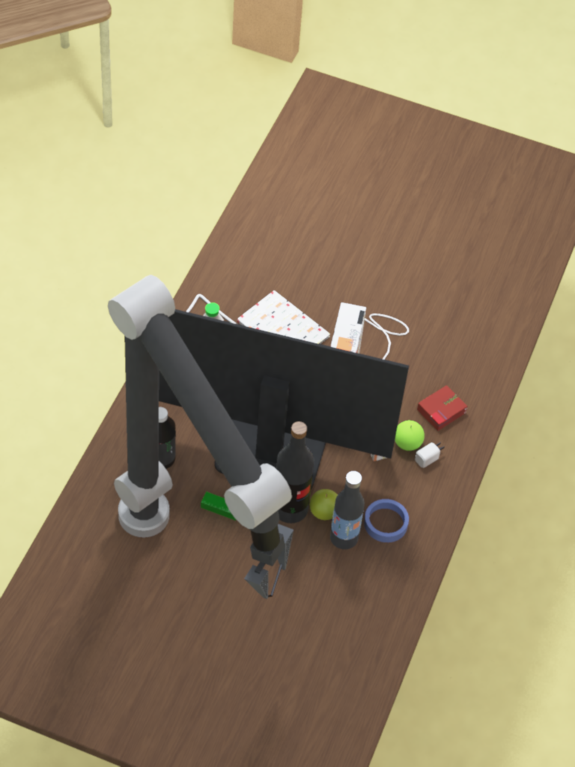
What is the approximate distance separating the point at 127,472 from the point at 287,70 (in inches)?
91.20

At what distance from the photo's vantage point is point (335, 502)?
3.532 m

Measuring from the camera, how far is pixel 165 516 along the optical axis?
138.26 inches

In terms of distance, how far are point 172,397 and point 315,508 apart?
388mm

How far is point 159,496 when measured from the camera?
3448 mm

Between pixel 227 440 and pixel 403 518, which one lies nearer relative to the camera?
pixel 227 440

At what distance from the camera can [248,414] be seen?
3.565 meters

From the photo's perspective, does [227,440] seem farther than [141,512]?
No

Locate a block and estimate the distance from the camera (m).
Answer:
(215, 505), 3.549 m

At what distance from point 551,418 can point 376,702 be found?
5.002 ft

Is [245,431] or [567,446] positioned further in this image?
[567,446]

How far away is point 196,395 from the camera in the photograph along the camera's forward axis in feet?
9.674

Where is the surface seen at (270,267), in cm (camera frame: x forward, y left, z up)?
(397.4, 4.0, 27.5)

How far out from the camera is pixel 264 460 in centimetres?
363.8

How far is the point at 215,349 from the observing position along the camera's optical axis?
11.197 feet

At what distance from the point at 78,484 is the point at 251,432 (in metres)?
0.394

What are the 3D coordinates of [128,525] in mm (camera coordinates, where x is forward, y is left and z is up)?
(3497, 331, -295)

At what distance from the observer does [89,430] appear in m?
4.531
